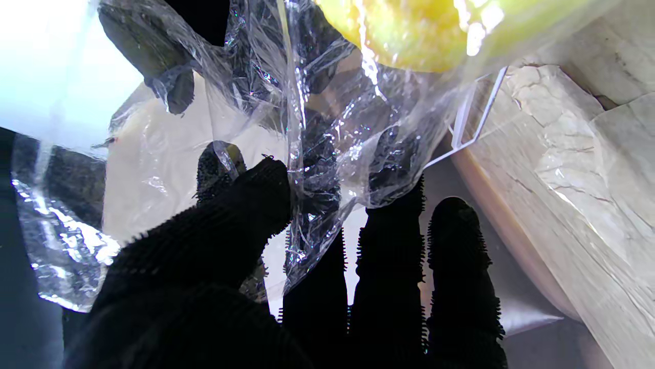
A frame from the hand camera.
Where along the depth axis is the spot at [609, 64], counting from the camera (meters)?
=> 0.124 meters or so.
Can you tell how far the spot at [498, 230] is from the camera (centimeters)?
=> It's roughly 46.6 centimeters from the lens.
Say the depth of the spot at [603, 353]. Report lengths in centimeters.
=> I'd say 37.4 centimeters.
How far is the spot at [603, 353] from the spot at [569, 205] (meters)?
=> About 0.298 meters.
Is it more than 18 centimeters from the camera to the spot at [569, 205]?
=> Yes.
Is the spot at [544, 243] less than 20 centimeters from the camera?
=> No.
